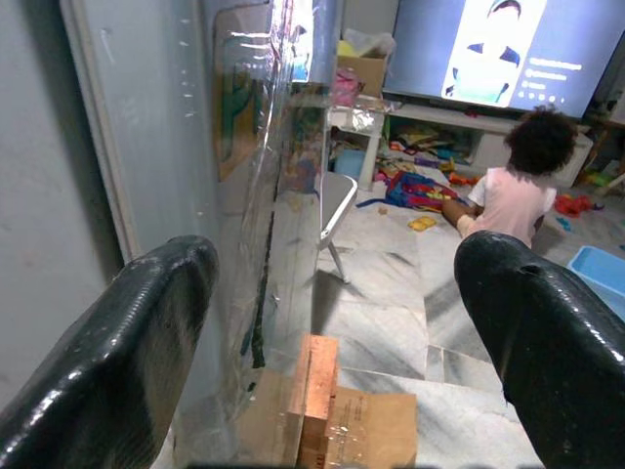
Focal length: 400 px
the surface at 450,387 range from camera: 104cm
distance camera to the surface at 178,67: 11cm
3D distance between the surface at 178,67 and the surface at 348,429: 94cm
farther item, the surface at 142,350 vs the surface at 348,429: The surface at 348,429
